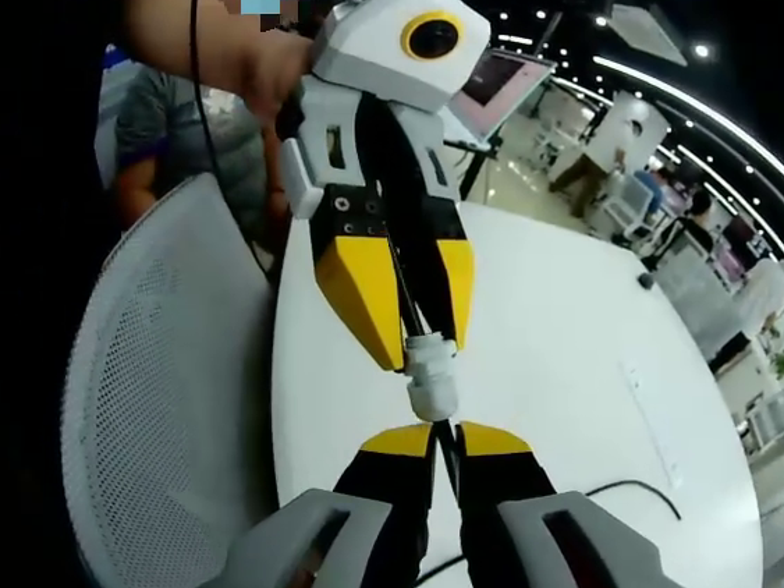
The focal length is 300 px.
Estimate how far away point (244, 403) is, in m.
0.230
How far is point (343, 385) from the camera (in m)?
0.283
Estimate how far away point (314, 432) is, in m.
0.236
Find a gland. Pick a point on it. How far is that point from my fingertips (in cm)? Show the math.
Where the fingertips would meet: at (444, 415), depth ≈ 12.5 cm
Gland: at (429, 374), depth ≈ 10.0 cm
Forward = object depth - fingertip depth = 10.0 - 12.5 = -2.5 cm
Right of the fingertips ≈ -0.6 cm
Down from the fingertips ≈ -2.9 cm
Distance = √(forward² + right² + down²) = √((-2.5)² + (-0.6)² + (-2.9)²) = 3.9 cm
